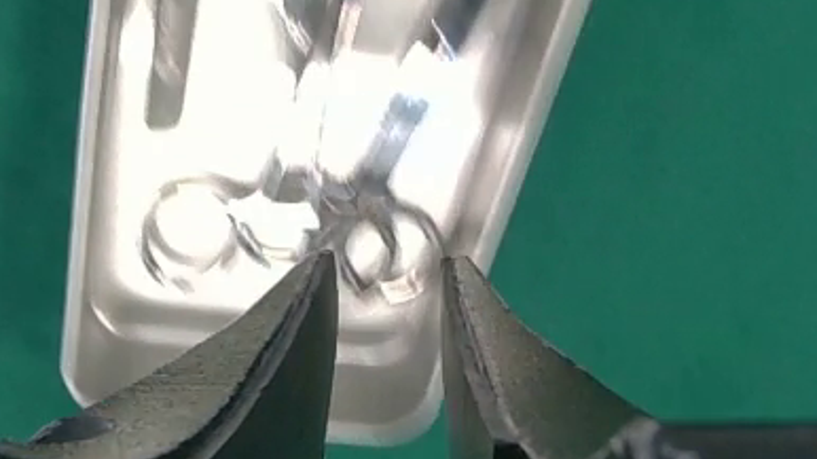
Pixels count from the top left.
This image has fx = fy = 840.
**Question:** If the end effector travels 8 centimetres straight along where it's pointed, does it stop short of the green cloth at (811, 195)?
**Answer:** No.

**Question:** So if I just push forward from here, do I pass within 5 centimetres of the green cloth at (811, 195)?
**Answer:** No.

